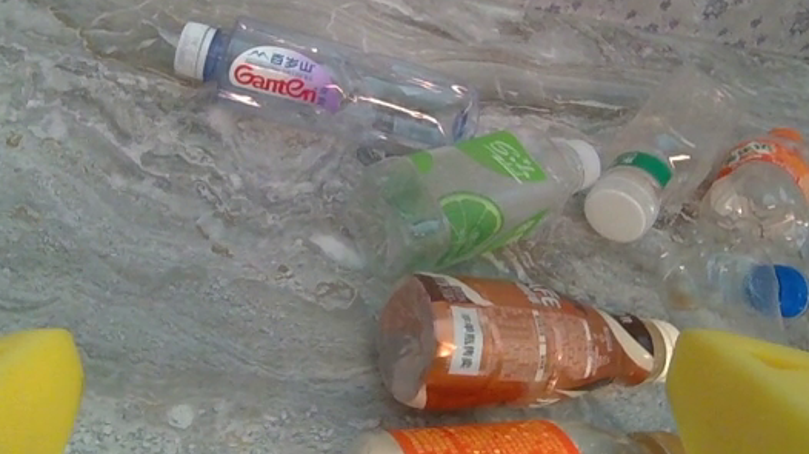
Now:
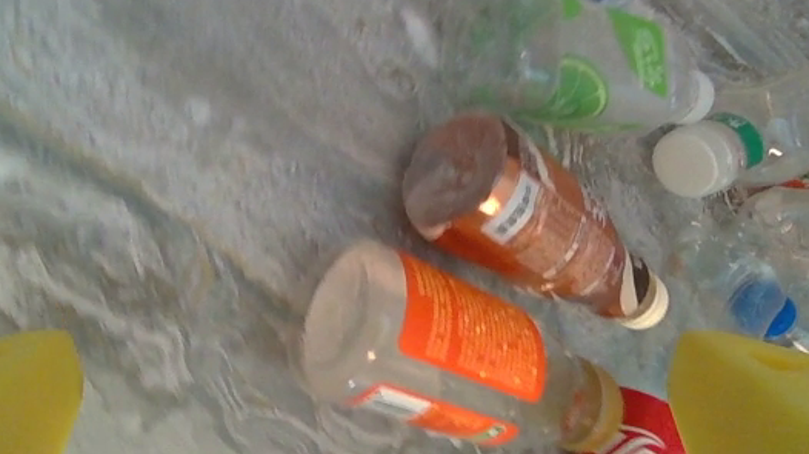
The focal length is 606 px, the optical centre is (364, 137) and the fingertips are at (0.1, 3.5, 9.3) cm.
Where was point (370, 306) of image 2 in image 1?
out of view
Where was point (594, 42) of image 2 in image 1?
[458, 174]
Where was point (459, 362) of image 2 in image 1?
out of view
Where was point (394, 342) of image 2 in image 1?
out of view
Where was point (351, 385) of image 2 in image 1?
out of view
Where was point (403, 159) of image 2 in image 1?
[373, 353]
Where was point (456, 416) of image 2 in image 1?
out of view
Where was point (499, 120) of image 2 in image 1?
[415, 277]
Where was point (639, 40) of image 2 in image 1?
[495, 151]
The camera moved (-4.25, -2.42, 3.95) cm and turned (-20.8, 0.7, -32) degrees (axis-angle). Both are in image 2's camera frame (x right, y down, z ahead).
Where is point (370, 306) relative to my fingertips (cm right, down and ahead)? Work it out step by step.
Same point in image 1: out of view, so can't triangulate
Depth by eye ≈ 20.2 cm
Right of the camera = (x - centre x) * depth / focal length = (370 - 364) * 20.2 / 606 = 0.2 cm
Down from the camera = (y - centre y) * depth / focal length = (306 - 137) * 20.2 / 606 = 5.6 cm
From the fingertips = (right, down, depth) - fingertips = (0.2, 5.6, 20.2) - (0.1, 3.5, 9.3) = (0.1, 2.1, 10.9) cm
Between the fingers? no
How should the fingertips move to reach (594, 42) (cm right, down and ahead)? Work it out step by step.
Same point in image 1: (458, 174)
Lens distortion: small
Corrected for the turn = (458, 174) rotated by (20.8, -0.7, 32) degrees = (480, 5)
Disparity in x = 480 - 594 = -114 px
Pixels from centre = 480 - 364 = 116 px
Depth = (focal length * move right - pixels from centre * move ahead) / disparity = (606 * (-4.25) - 116 * 3.95) / (-114) = (-2575.5 - 458.2) / (-114) = -3033.7 / (-114) = 26.6 cm
Right of the camera = (x - centre x) * depth / focal length = (594 - 364) * 26.6 / 606 = 10.1 cm
Down from the camera = (y - centre y) * depth / focal length = (42 - 137) * 26.6 / 606 = -4.2 cm
From the fingertips = (right, down, depth) - fingertips = (10.1, -4.2, 26.6) - (0.1, 3.5, 9.3) = (10.0, -7.7, 17.3) cm
Between the fingers? no
